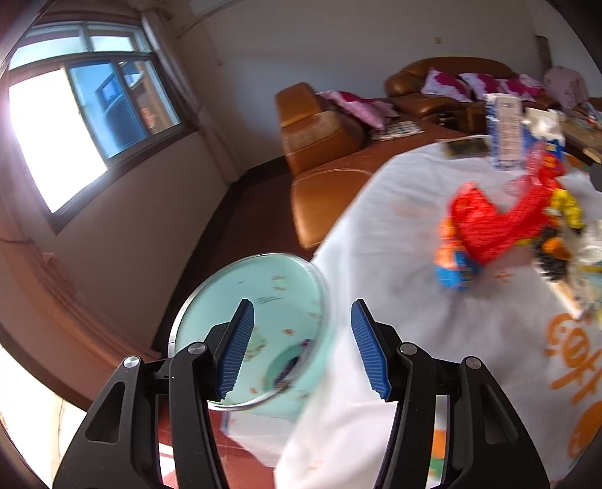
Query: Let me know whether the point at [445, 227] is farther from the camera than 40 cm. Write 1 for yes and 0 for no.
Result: 0
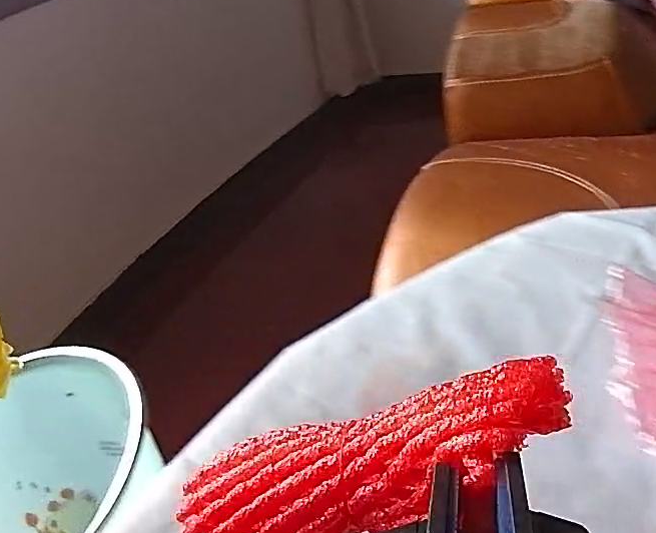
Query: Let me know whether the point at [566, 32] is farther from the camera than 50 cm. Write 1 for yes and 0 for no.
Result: 1
